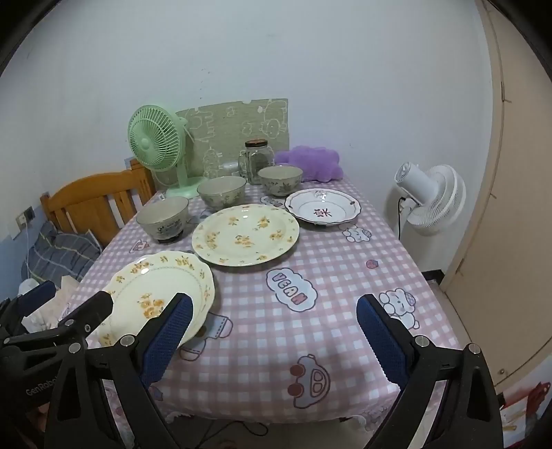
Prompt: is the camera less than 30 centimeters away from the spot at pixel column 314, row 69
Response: No

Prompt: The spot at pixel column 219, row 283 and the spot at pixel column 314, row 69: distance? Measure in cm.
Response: 71.4 centimeters

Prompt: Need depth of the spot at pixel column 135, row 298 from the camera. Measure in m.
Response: 0.293 meters

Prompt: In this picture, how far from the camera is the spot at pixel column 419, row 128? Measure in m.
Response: 0.639 meters

